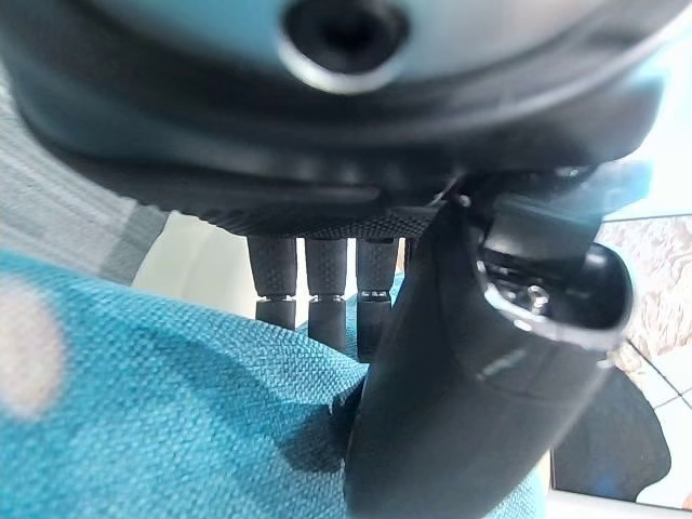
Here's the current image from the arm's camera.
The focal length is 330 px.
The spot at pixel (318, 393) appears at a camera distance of 88 millimeters.
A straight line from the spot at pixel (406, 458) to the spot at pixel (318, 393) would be 28 millimeters long.
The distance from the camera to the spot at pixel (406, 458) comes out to 73 millimeters.
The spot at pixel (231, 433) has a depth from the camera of 75 millimeters.
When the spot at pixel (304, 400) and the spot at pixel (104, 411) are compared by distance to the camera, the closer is the spot at pixel (104, 411).
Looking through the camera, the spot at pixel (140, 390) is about 68 millimeters away.
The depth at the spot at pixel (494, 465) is 67 millimeters.
